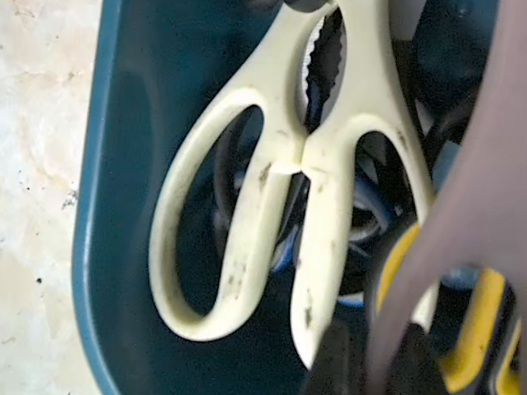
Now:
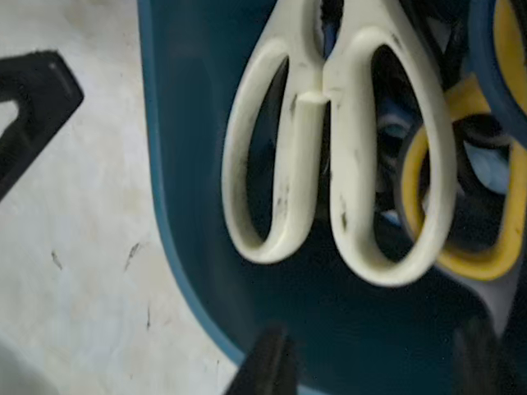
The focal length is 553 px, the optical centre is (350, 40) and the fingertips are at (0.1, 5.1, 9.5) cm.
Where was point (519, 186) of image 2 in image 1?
[486, 304]
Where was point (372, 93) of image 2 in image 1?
[353, 178]
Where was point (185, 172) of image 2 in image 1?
[111, 210]
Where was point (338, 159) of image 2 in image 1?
[310, 249]
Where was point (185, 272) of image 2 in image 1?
[93, 322]
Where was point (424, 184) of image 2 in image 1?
[395, 290]
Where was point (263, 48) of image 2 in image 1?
[231, 93]
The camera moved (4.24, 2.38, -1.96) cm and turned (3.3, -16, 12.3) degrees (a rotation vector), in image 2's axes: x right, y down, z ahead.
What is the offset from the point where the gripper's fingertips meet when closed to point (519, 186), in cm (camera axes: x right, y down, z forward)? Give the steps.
Same point in image 1: (486, 304)
Lens distortion: small
Corrected for the turn = (486, 304) rotated by (-3.3, 16, -12.3) degrees = (743, 324)
Disparity in x = 743 - 519 = 224 px
Pixels from centre = 743 - 350 = 393 px
Depth = (focal length * move right - pixels from centre * move ahead) / disparity = (553 * 4.24 - 393 * (-1.96)) / 224 = (2344.72 - (-770.28)) / 224 = 3115 / 224 = 13.9 cm
Right of the camera ≈ 4.2 cm
Down from the camera ≈ 3.4 cm
Offset = (right, down, depth) - fingertips = (4.2, 3.4, 13.9) - (0.1, 5.1, 9.5) = (4.1, -1.7, 4.4) cm
Would the fingertips close on that exact spot? no
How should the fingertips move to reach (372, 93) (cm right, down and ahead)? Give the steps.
Same point in image 1: (353, 178)
Lens distortion: small
Corrected for the turn = (353, 178) rotated by (-3.3, 16, -12.3) degrees = (548, 199)
Disparity in x = 548 - 372 = 176 px
Pixels from centre = 548 - 350 = 198 px
Depth = (focal length * move right - pixels from centre * move ahead) / disparity = (553 * 4.24 - 198 * (-1.96)) / 176 = (2344.72 - (-388.08)) / 176 = 2732.8 / 176 = 15.5 cm
Right of the camera = (x - centre x) * depth / focal length = (372 - 350) * 15.5 / 553 = 0.6 cm
Down from the camera = (y - centre y) * depth / focal length = (93 - 40) * 15.5 / 553 = 1.5 cm
Offset = (right, down, depth) - fingertips = (0.6, 1.5, 15.5) - (0.1, 5.1, 9.5) = (0.5, -3.6, 6.0) cm
Would the fingertips close on that exact spot? no
